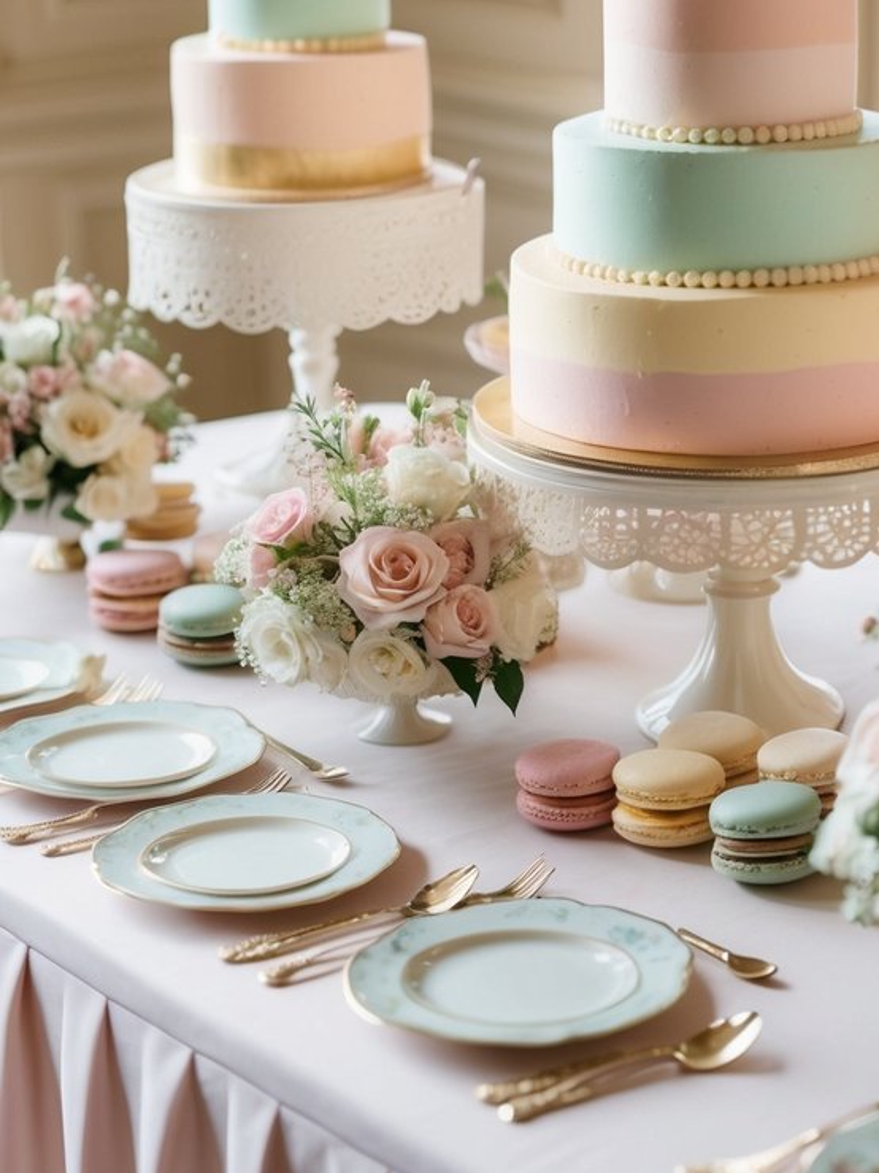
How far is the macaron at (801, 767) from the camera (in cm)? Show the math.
Edge pixels: (757, 753), (843, 753)
Actual span ≈ 8.0 cm
Apparent span = 843 − 757 = 86 px
Focal length ≈ 2280 px
Distance from the camera = focal length × actual span / apparent span = 2280 × 8.0 / 86 = 212.1 cm
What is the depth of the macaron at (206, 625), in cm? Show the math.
Edge pixels: (158, 617), (242, 617)
Actual span ≈ 9.4 cm
Apparent span = 242 − 158 = 84 px
Distance from the camera = focal length × actual span / apparent span = 2280 × 9.4 / 84 = 255.1 cm
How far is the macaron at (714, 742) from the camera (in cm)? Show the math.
Edge pixels: (664, 729), (756, 779)
Actual span ≈ 10.1 cm
Apparent span = √((756 − 664)² + (779 − 729)²) = 105 px
Distance from the camera = focal length × actual span / apparent span = 2280 × 10.1 / 105 = 219.3 cm
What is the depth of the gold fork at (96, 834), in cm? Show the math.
Edge pixels: (40, 849), (290, 773)
Actual span ≈ 23.9 cm
Apparent span = √((290 − 40)² + (849 − 773)²) = 261 px
Distance from the camera = focal length × actual span / apparent span = 2280 × 23.9 / 261 = 208.8 cm
